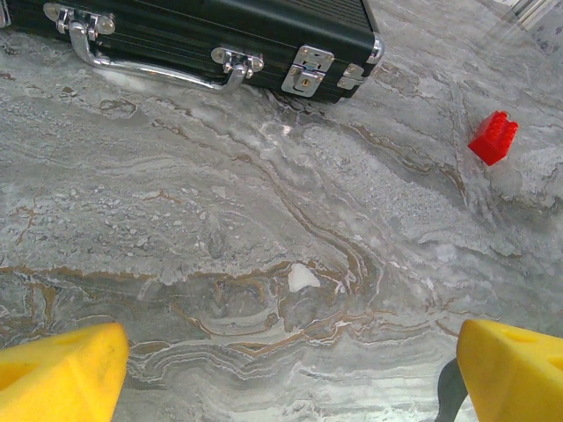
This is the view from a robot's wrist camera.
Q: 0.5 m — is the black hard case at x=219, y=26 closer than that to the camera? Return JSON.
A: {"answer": true}
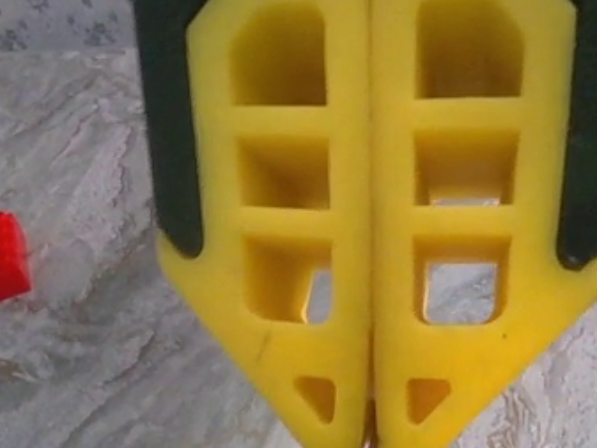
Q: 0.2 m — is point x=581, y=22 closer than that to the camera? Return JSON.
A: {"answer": true}
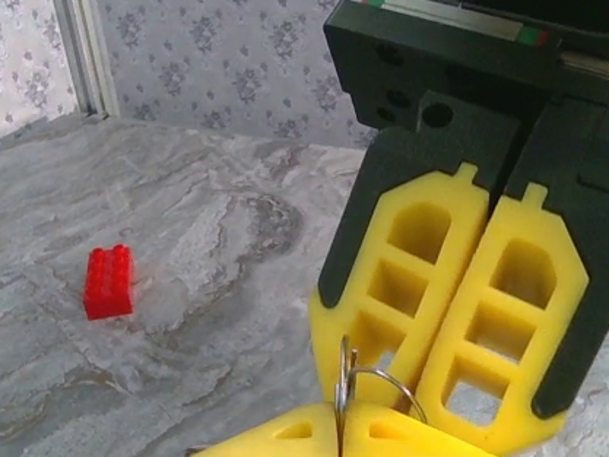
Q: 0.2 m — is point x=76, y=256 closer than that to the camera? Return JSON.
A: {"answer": false}
